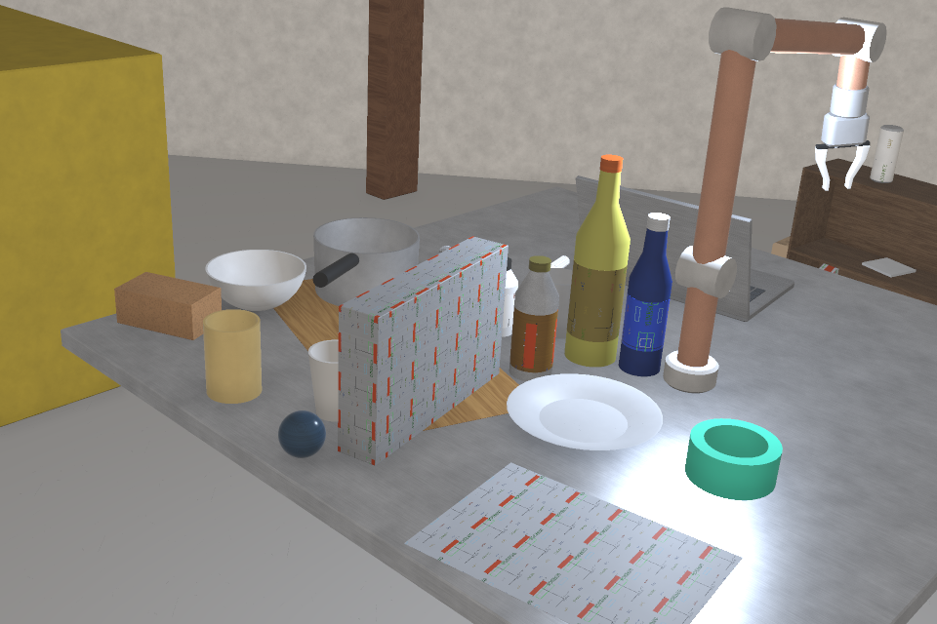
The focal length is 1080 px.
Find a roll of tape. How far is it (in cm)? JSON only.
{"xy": [732, 470], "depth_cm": 124.6}
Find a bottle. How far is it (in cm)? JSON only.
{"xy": [647, 303], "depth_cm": 149.3}
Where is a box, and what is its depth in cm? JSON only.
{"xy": [166, 304], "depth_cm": 156.0}
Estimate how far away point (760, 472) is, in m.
1.249
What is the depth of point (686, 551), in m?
1.163
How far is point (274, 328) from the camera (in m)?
1.621
